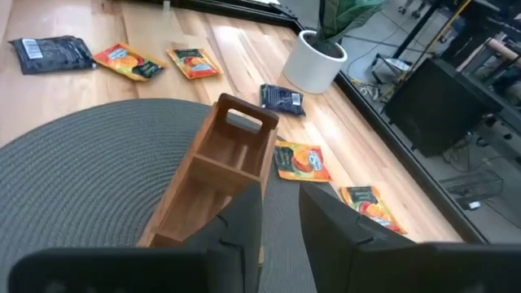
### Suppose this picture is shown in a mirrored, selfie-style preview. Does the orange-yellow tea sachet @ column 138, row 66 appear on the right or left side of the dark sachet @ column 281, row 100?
Right

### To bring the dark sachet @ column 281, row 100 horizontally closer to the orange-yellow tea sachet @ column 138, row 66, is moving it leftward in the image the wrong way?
No

